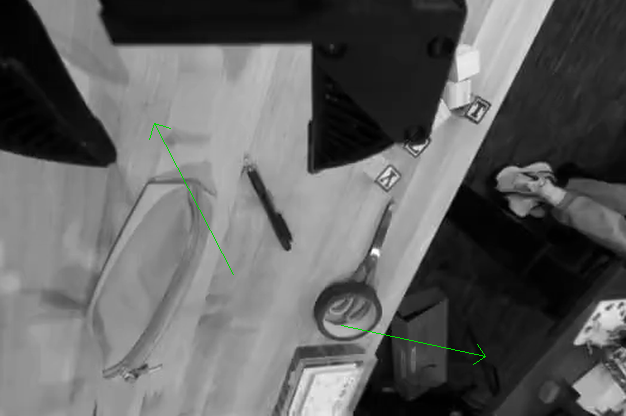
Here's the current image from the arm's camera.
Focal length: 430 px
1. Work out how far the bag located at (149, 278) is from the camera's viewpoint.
43.0cm
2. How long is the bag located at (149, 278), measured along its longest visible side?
22.5cm
